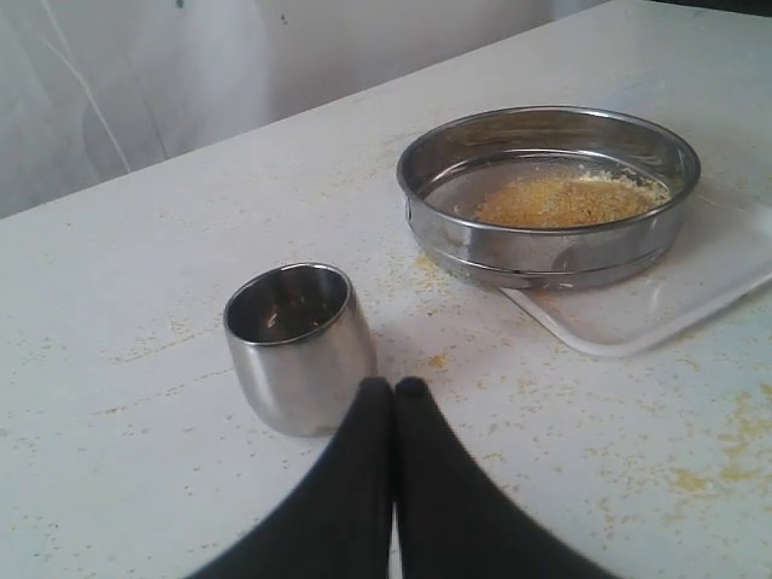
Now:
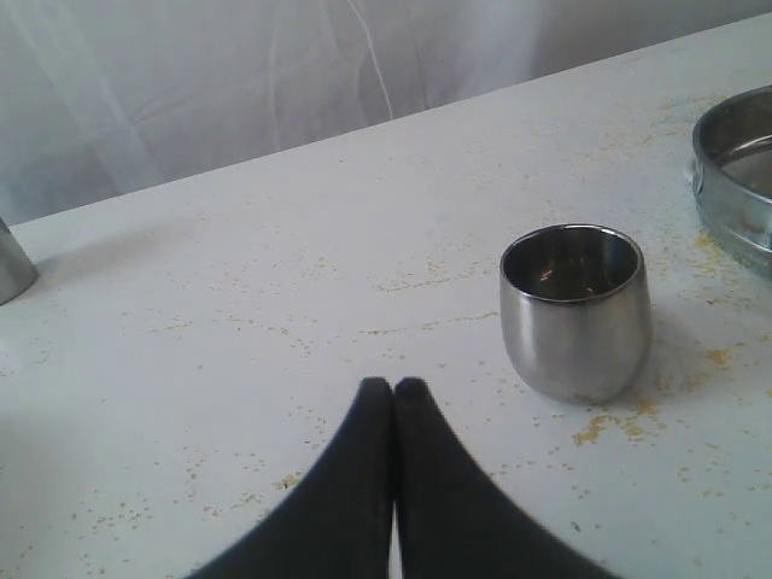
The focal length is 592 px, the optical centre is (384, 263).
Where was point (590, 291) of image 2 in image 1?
[315, 325]
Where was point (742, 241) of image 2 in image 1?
[446, 257]
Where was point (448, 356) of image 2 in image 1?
[195, 418]
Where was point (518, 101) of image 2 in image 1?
[256, 146]
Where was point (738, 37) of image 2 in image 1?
[439, 77]
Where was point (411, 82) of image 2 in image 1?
[146, 133]
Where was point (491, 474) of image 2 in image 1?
[244, 533]
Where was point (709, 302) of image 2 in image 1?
[429, 314]
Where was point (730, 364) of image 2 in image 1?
[448, 367]
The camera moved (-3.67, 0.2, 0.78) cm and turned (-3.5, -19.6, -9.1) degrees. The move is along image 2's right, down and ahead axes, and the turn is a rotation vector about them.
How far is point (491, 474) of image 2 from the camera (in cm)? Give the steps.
Same point in image 1: (244, 533)
Lens distortion: small
Without the rotation = (244, 533) rotated by (3.5, 19.6, 9.1) degrees = (414, 474)
Disparity in x = 414 − 491 = -77 px
Pixels from centre = 414 − 384 = 30 px
Depth = (focal length × move right − pixels from centre × move ahead) ÷ disparity = (592 × (-3.67) − 30 × 0.78) ÷ (-77) = (-2172.64 − 23.4) ÷ (-77) = -2196.04 ÷ (-77) = 28.5 cm
